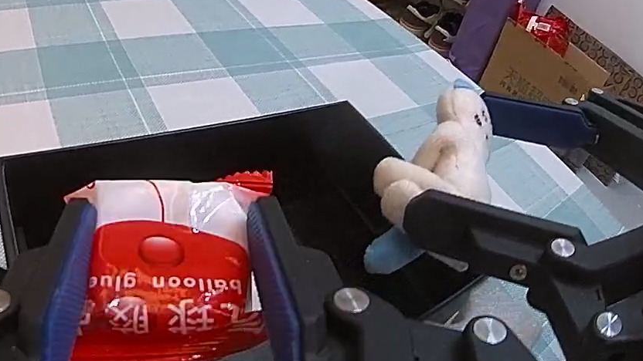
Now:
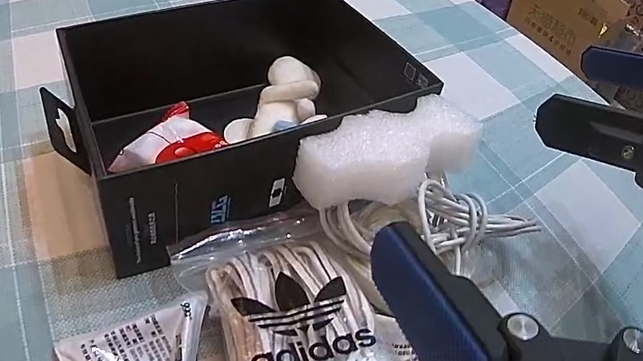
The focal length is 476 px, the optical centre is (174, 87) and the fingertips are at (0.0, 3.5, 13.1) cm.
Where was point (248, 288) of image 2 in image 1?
out of view
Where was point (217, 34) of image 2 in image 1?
[195, 164]
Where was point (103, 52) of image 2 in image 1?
[49, 193]
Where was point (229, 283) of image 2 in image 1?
out of view
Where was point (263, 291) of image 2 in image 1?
out of view
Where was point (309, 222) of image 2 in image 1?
out of view
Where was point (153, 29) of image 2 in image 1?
[112, 163]
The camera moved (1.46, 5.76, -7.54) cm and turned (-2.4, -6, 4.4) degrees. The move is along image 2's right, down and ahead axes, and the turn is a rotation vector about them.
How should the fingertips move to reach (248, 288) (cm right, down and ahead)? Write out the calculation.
Same point in image 1: out of view, so can't triangulate
Estimated depth ~ 16.6 cm
Right of the camera ~ 2.8 cm
Down from the camera ~ 7.6 cm
Offset = (right, down, depth) - fingertips = (2.8, 7.6, 16.6) - (0.0, 3.5, 13.1) = (2.8, 4.1, 3.5) cm
Between the fingers? no
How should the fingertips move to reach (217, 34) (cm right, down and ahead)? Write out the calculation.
Same point in image 1: (195, 164)
Lens distortion: small
Corrected for the turn = (195, 164) rotated by (2.4, 6, -4.4) degrees = (250, 141)
Shift in y = 141 - 34 = 107 px
Pixels from centre = 141 - 87 = 54 px
Depth = (focal length * move down - pixels from centre * move ahead) / shift = (476 * 5.76 - 54 * (-7.54)) / 107 = (2741.76 - (-407.16)) / 107 = 3148.92 / 107 = 29.4 cm
Right of the camera = (x - centre x) * depth / focal length = (217 - 174) * 29.4 / 476 = 2.7 cm
Down from the camera = (y - centre y) * depth / focal length = (34 - 87) * 29.4 / 476 = -3.3 cm
Offset = (right, down, depth) - fingertips = (2.7, -3.3, 29.4) - (0.0, 3.5, 13.1) = (2.7, -6.8, 16.3) cm
Between the fingers? no
